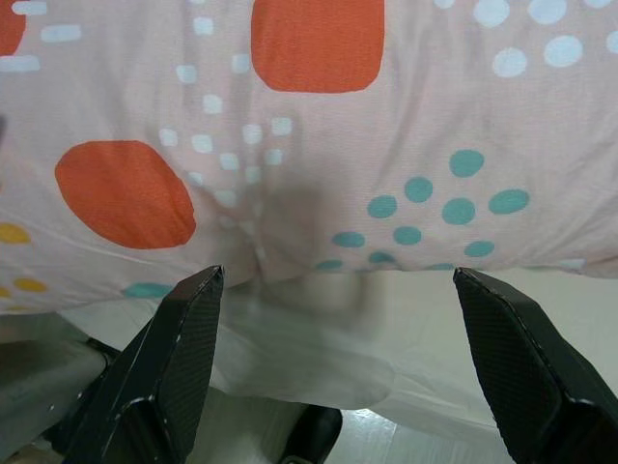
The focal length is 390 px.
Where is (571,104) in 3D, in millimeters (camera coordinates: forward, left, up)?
(159, -107, 50)

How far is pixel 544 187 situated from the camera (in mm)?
171

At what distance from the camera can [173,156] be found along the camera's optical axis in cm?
16.8

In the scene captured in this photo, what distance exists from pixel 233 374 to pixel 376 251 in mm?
185

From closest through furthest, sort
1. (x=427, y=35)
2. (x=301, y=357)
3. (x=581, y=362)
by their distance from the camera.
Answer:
(x=581, y=362)
(x=427, y=35)
(x=301, y=357)

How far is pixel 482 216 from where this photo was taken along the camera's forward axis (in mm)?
179

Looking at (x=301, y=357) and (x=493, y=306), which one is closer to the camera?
(x=493, y=306)

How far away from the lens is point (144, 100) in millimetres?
164

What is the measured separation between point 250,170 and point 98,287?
0.348ft

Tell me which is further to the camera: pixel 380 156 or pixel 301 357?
pixel 301 357

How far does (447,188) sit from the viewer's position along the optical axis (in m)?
0.17

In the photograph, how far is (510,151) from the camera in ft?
0.54

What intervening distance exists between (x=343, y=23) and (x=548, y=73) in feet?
0.28

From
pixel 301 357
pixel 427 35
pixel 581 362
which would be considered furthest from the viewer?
pixel 301 357

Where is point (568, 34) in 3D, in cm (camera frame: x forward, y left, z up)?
(15.6, -10.4, 7.7)

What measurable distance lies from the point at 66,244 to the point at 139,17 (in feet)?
0.35

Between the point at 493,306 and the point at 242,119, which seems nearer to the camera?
the point at 493,306

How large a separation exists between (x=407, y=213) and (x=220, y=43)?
0.11 m

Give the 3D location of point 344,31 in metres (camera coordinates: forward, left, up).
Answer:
(0.160, -0.015, 0.080)

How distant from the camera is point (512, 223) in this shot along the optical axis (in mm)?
182

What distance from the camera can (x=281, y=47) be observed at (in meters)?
0.16

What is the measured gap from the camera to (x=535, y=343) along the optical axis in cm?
7.5

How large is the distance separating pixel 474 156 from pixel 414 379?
153mm
